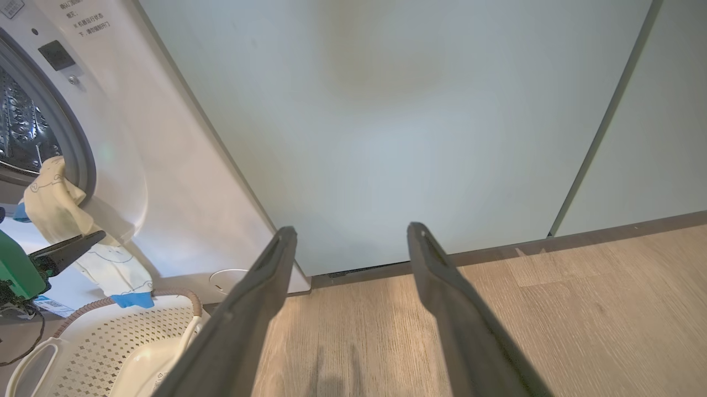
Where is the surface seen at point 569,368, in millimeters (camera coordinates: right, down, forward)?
(322, 252, 379)

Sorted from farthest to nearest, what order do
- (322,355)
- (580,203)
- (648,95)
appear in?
(322,355) → (580,203) → (648,95)

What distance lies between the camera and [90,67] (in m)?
0.216

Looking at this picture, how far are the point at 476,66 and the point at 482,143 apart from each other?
0.089 meters

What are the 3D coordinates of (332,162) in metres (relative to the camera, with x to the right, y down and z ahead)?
(-0.022, -0.041, 0.305)

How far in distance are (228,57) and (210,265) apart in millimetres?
341

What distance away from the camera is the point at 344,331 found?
478 mm

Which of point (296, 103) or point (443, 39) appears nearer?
point (443, 39)

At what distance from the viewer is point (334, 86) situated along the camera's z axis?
0.804 feet

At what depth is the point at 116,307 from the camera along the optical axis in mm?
454

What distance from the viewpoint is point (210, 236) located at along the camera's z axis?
385mm

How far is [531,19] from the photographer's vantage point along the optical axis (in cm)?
21.6

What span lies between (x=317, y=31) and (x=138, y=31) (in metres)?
0.142

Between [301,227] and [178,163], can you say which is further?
[301,227]

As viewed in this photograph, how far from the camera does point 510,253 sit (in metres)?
0.530

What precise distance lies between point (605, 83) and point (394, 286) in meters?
0.428

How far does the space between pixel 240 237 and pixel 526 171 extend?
1.306 ft

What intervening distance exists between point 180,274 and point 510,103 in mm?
538

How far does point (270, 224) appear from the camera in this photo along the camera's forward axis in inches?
15.04

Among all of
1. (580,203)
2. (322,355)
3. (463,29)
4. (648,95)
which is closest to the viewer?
(463,29)

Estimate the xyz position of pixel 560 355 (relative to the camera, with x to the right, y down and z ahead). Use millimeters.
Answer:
(318, 240, 394)

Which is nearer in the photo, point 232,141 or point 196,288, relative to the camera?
point 232,141

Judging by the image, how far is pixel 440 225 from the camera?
1.309 ft
